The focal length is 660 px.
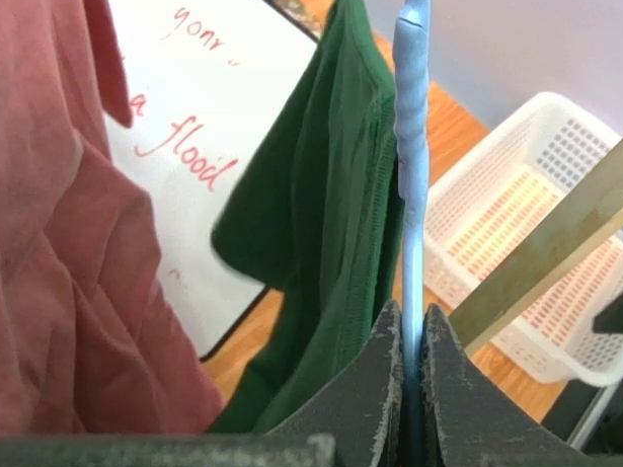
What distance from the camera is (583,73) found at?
0.813 meters

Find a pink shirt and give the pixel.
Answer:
(19, 260)

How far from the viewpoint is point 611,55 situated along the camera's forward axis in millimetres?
774

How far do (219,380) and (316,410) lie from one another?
55.2cm

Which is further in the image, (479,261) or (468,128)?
(468,128)

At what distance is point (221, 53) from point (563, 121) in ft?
1.491

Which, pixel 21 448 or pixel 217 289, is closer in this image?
pixel 21 448

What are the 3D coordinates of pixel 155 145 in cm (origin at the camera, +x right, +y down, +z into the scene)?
(-13.8, -8.0, 62.7)

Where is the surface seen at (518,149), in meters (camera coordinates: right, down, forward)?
(0.271, -0.110, 0.832)

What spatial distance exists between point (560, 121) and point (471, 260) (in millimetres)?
234

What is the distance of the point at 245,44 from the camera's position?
0.626 metres

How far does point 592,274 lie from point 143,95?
0.562 m

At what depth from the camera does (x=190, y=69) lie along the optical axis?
63.1cm

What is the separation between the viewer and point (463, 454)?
0.227 ft

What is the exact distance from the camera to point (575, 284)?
780 millimetres

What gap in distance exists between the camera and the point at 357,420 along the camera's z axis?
8.4cm

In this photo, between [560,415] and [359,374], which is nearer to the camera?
[359,374]

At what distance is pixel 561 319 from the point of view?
0.745 metres
